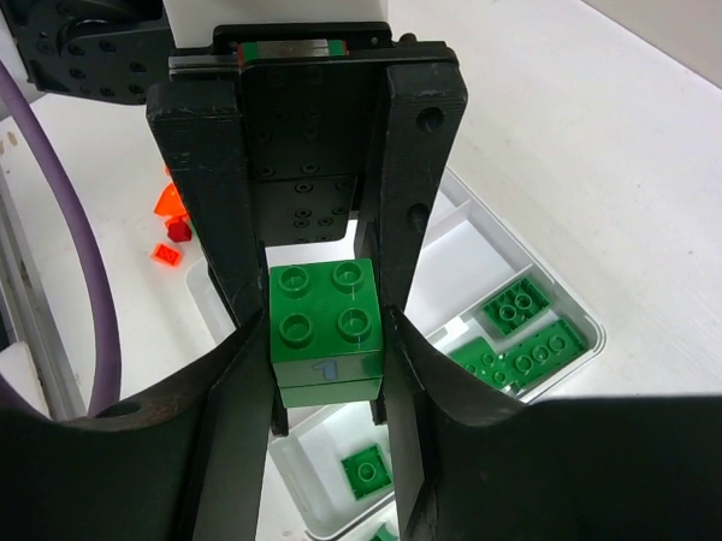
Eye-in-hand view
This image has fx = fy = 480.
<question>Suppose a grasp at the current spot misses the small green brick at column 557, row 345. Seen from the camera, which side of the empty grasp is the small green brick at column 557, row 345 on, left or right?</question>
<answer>right</answer>
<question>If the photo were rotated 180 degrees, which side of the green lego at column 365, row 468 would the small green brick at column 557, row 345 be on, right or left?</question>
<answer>left</answer>
